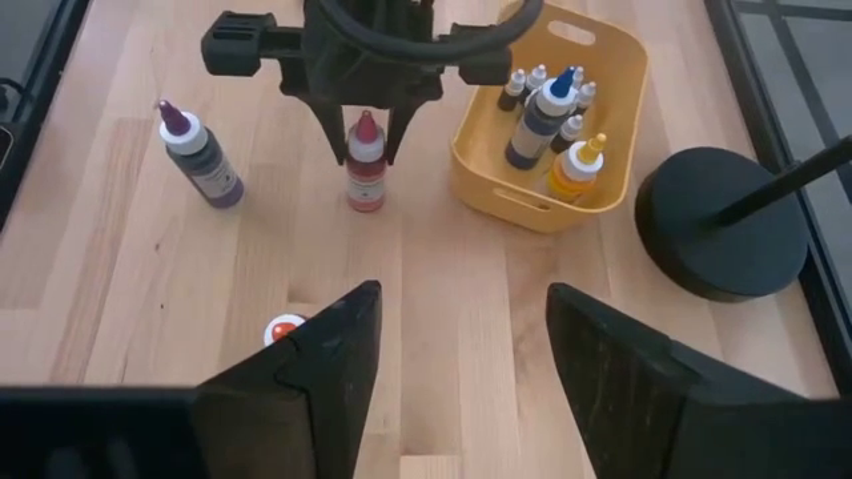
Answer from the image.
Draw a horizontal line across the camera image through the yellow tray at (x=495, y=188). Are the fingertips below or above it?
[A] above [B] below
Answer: B
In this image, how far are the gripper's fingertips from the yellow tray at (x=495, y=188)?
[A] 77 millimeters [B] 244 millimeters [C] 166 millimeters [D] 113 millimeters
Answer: B
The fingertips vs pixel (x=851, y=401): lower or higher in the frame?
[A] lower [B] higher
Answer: B
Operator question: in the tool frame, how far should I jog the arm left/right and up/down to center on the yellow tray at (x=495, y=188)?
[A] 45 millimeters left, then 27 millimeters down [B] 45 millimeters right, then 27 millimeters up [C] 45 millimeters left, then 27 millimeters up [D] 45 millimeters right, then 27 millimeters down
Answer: D
